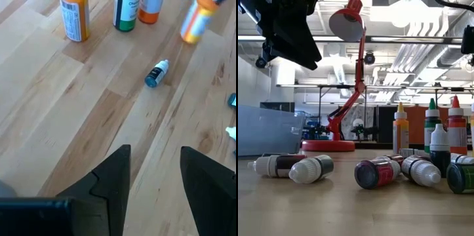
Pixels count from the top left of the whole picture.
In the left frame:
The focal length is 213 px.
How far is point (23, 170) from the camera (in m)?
0.232
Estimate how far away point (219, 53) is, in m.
0.348
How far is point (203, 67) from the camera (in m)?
0.331
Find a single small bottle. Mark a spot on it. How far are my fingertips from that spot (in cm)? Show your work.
Where the fingertips would meet: pixel (160, 156), depth ≈ 11.0 cm
Single small bottle: pixel (156, 73), depth ≈ 29.0 cm
Ahead = object depth − fingertip depth = 29.0 − 11.0 = 18.0 cm
Right of the fingertips ≈ 1.3 cm
Down from the fingertips ≈ -8.3 cm
Straight-line distance = √(ahead² + right² + down²) = √(18.0² + 1.3² + (-8.3)²) = 19.9 cm
